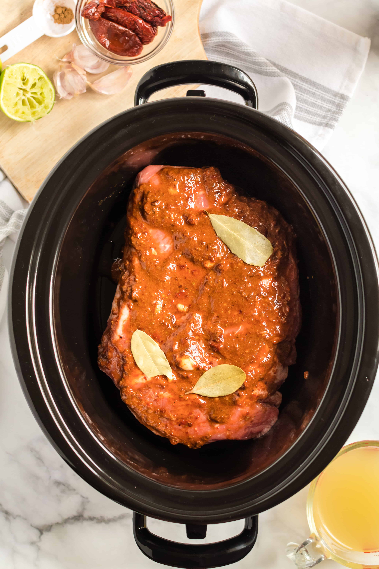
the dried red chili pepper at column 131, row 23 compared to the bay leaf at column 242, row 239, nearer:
The bay leaf
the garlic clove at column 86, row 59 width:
1.8 centimeters
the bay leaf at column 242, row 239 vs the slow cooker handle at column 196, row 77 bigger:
The slow cooker handle
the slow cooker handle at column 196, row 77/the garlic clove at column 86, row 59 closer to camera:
The slow cooker handle
